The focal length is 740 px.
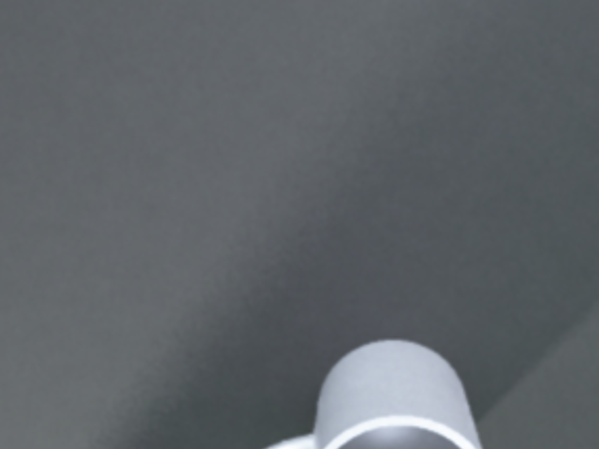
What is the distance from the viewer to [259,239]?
315 millimetres

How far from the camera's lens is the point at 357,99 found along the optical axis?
0.301m

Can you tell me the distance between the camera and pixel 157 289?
12.75 inches

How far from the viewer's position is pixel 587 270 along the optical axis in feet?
1.001

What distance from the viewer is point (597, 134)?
29.5 centimetres

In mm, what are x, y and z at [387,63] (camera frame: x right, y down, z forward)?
(35, -63, 297)

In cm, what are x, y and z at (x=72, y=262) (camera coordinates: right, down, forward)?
(-9.7, 1.7, 32.5)

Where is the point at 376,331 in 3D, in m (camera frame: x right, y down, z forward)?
(0.034, 0.047, 0.319)

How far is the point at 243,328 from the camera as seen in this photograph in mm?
324

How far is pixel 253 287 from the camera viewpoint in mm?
320

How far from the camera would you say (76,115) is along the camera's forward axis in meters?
0.313

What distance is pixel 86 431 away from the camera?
0.340 meters
